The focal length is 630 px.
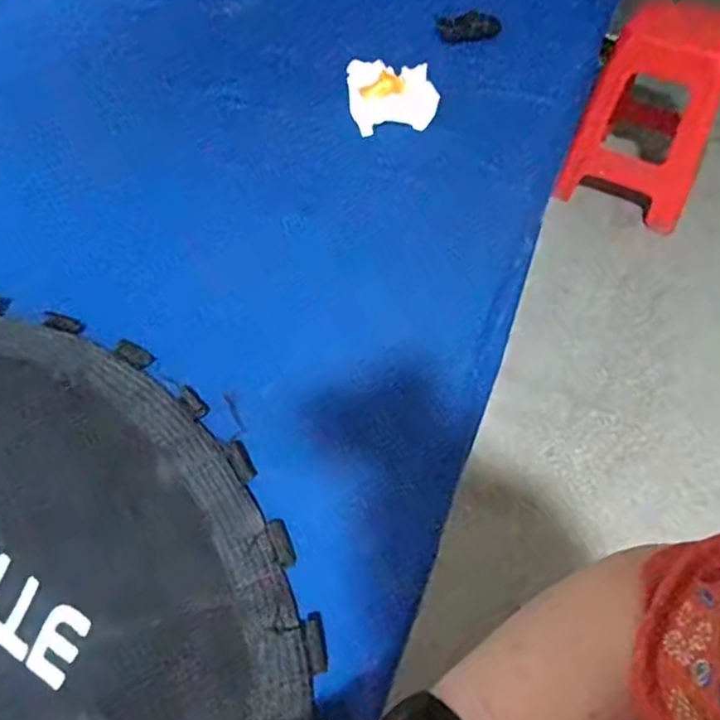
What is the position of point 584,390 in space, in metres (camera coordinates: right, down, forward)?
(0.537, 0.074, 1.507)

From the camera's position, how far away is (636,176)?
1848 millimetres

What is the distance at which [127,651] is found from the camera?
43.1 centimetres

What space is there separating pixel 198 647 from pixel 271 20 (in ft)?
3.387

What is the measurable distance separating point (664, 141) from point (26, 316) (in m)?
1.764

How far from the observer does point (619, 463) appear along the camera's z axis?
4.481 feet

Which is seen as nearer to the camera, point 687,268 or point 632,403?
point 632,403

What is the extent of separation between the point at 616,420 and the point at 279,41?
1078 mm

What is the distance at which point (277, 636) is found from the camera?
0.425 meters

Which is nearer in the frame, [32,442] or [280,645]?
[280,645]

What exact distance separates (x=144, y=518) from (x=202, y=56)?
828 millimetres

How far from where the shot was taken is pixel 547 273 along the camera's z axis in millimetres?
1743

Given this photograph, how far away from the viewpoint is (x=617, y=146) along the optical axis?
6.032 ft

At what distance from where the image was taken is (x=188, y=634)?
17.13 inches

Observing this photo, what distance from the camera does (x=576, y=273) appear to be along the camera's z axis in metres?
1.747

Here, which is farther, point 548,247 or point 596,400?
point 548,247

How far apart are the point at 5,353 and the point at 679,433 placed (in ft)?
4.561

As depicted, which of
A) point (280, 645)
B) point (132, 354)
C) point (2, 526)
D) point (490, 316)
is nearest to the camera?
point (280, 645)

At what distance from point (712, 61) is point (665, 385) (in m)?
0.860

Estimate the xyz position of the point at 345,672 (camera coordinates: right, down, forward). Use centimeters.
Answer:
(-0.9, 20.6, 41.8)

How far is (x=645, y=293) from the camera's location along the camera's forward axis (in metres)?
1.702

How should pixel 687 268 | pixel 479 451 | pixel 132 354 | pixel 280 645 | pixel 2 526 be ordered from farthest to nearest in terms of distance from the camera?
pixel 687 268 > pixel 479 451 > pixel 132 354 > pixel 2 526 > pixel 280 645

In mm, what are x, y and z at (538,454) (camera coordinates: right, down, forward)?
(401, 213, 1420)
